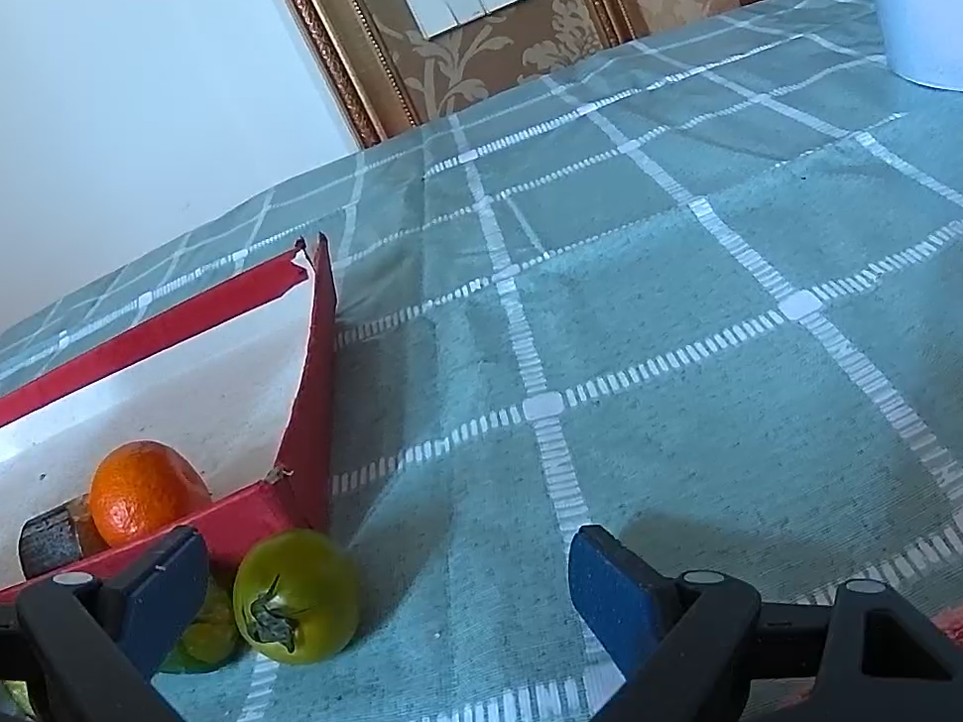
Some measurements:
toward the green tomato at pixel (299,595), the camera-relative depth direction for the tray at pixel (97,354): closer
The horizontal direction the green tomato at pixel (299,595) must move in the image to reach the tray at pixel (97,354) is left.
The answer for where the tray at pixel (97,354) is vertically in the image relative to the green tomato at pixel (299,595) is up.
